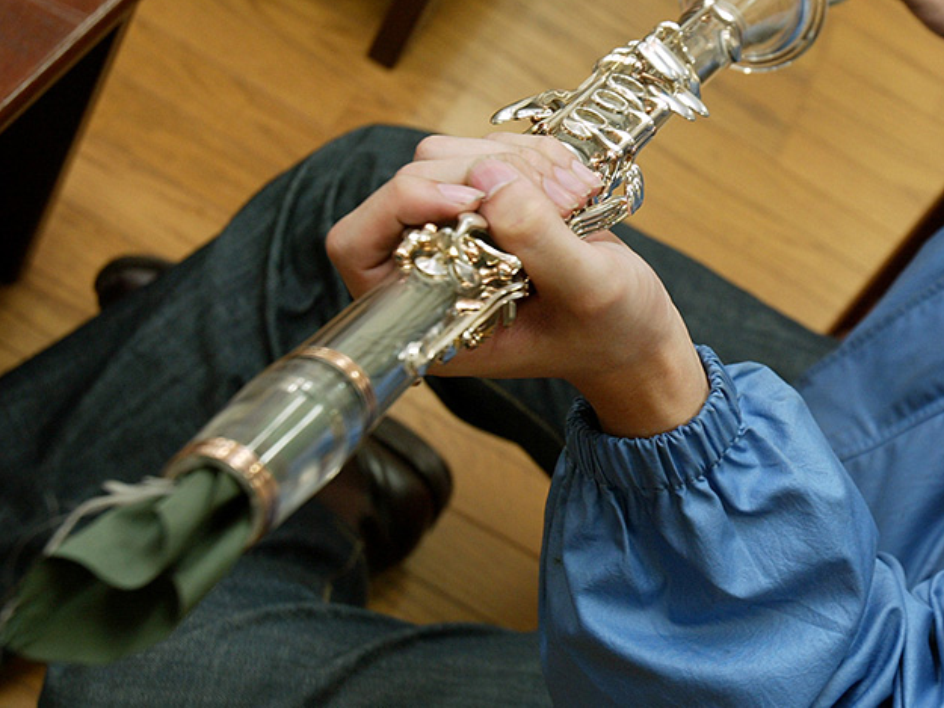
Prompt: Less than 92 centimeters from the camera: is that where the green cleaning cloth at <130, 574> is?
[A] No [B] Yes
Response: B

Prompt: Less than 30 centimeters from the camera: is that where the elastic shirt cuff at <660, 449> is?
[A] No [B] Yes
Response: A

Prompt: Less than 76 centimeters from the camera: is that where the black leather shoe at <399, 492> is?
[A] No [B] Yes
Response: A

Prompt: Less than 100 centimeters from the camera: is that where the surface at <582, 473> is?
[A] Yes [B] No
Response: A

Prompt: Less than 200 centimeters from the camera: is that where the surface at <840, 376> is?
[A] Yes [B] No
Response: A

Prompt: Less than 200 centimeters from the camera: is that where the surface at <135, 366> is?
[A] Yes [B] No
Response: A

